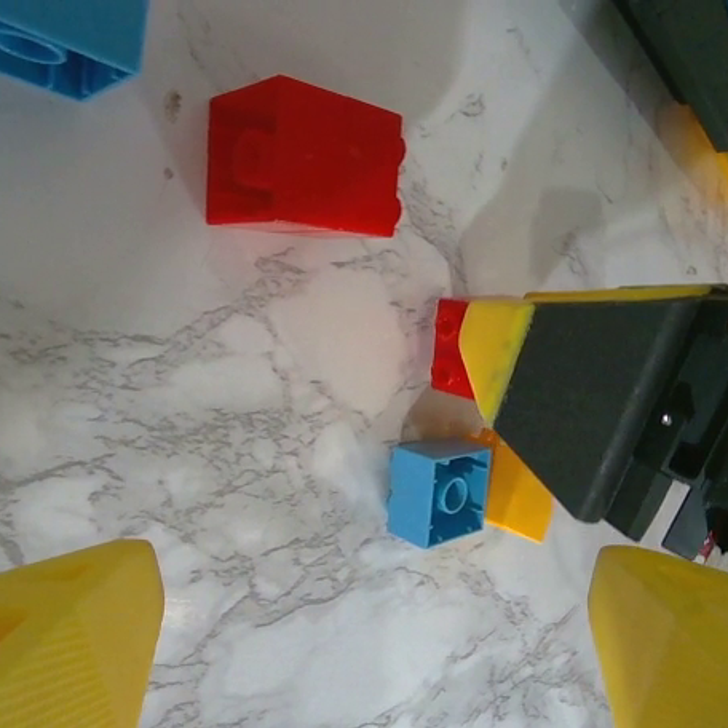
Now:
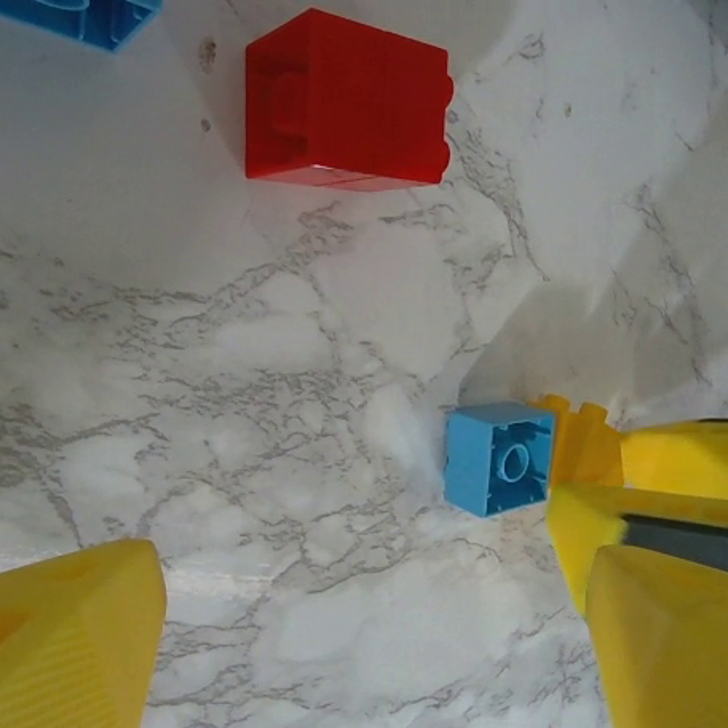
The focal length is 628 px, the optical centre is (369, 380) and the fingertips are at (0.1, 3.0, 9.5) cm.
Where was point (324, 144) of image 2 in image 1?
[289, 200]
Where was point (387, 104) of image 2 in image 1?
[347, 164]
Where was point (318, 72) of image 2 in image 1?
[284, 133]
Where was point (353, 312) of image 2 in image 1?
[304, 352]
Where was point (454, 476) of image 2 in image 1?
[396, 508]
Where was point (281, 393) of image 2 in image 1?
[235, 432]
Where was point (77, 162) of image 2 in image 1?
[41, 207]
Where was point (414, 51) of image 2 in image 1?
[372, 116]
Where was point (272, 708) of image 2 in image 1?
out of view
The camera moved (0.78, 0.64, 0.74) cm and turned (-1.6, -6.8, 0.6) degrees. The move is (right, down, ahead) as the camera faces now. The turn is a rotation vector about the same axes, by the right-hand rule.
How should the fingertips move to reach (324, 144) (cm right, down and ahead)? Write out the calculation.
Same point in image 1: (289, 200)
Lens distortion: small
With the camera's turn undone = (289, 200) rotated by (1.6, 6.8, -0.6) degrees = (362, 183)
Parallax in y = 183 - 144 = 39 px
Pixels from centre = 183 - 380 = -197 px
Depth = (focal length * move down - pixels from centre * move ahead) / parallax = (628 * 0.64 - (-197) * 0.74) / 39 = (401.92 - (-145.78)) / 39 = 547.7 / 39 = 14.0 cm
Right of the camera = (x - centre x) * depth / focal length = (324 - 369) * 14.0 / 628 = -1.0 cm
Down from the camera = (y - centre y) * depth / focal length = (144 - 380) * 14.0 / 628 = -5.3 cm
From the fingertips = (right, down, depth) - fingertips = (-1.0, -5.3, 14.0) - (0.1, 3.0, 9.5) = (-1.1, -8.3, 4.5) cm
If I closed now, would that point be between the fingertips? no
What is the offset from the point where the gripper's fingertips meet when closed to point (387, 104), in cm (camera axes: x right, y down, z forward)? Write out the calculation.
Same point in image 1: (347, 164)
Lens distortion: small
With the camera's turn undone = (347, 164) rotated by (1.6, 6.8, -0.6) degrees = (419, 143)
Parallax in y = 143 - 104 = 39 px
Pixels from centre = 143 - 380 = -237 px
Depth = (focal length * move down - pixels from centre * move ahead) / parallax = (628 * 0.64 - (-237) * 0.74) / 39 = (401.92 - (-175.38)) / 39 = 577.3 / 39 = 14.8 cm
Right of the camera = (x - centre x) * depth / focal length = (387 - 369) * 14.8 / 628 = 0.4 cm
Down from the camera = (y - centre y) * depth / focal length = (104 - 380) * 14.8 / 628 = -6.5 cm
From the fingertips = (right, down, depth) - fingertips = (0.4, -6.5, 14.8) - (0.1, 3.0, 9.5) = (0.3, -9.5, 5.3) cm
If I closed now, would that point be between the fingertips? no
